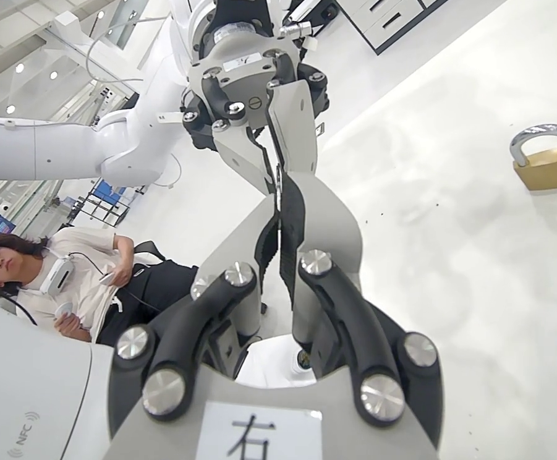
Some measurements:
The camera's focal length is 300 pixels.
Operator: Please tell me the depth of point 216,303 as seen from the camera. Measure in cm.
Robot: About 7.9 cm from the camera.
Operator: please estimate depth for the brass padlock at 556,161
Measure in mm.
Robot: Approximately 187 mm.
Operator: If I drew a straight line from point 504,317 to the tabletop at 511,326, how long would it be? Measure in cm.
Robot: Best guess: 0.7 cm.
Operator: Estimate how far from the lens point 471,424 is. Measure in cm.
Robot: 19.0 cm from the camera.
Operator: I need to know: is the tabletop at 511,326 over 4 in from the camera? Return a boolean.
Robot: True
